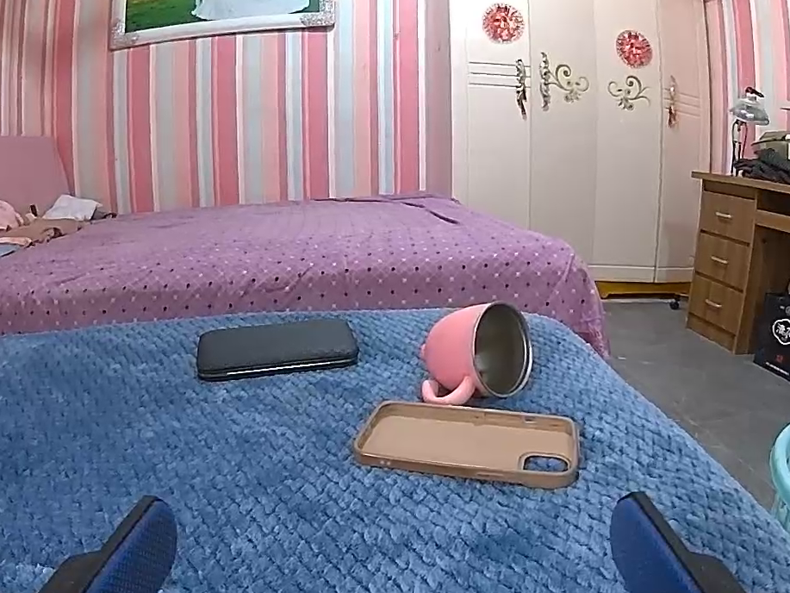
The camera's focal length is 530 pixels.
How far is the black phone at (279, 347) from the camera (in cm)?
51.3
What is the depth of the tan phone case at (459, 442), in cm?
37.1
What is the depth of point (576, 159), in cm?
246.6
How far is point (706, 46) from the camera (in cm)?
231.5
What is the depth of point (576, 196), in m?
2.529
